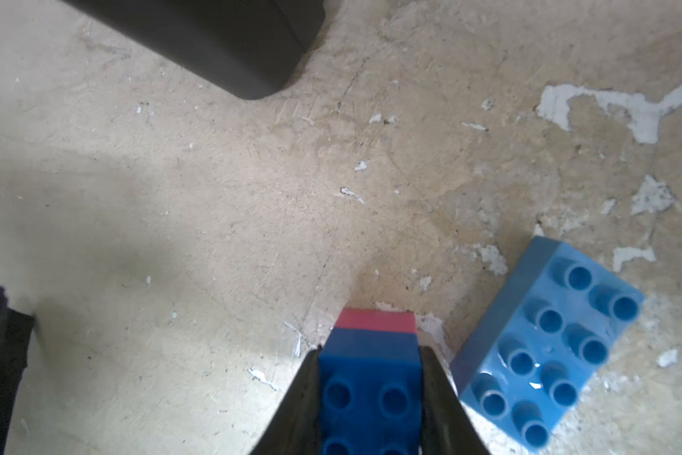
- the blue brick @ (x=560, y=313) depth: 4 inches.
